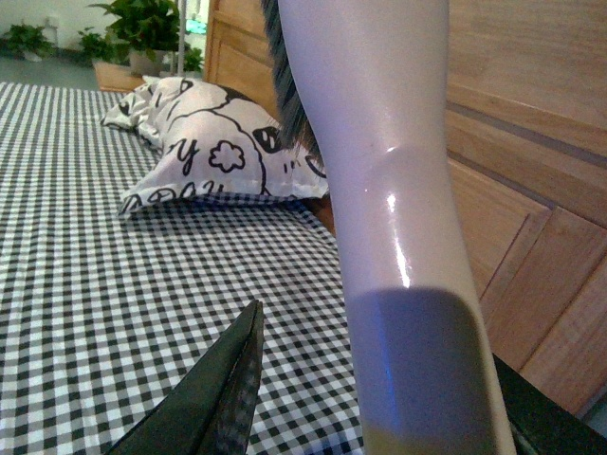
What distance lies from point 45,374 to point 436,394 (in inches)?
17.21

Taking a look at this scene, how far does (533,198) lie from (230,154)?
0.49 metres

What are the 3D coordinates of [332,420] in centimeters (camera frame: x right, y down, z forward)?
(3.1, 20.3, 40.3)

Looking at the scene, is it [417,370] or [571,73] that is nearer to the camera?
[417,370]

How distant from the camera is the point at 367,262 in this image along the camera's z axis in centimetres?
7.4

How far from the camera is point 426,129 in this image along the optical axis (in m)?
0.08

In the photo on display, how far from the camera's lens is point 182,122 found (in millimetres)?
725

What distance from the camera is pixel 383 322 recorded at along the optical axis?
0.07m

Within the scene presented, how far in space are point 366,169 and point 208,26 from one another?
1.43 metres

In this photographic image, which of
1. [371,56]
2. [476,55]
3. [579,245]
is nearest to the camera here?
[371,56]

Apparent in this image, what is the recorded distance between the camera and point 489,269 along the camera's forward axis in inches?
19.50

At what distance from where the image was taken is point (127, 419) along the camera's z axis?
35.6 centimetres

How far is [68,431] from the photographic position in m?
0.34

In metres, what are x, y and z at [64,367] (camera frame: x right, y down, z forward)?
(-0.248, 0.141, 0.388)

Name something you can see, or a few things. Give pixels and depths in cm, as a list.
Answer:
- brush (379,153): 7.8 cm

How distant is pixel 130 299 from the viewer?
0.49m

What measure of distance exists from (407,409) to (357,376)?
12 mm

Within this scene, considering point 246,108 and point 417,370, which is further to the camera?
point 246,108
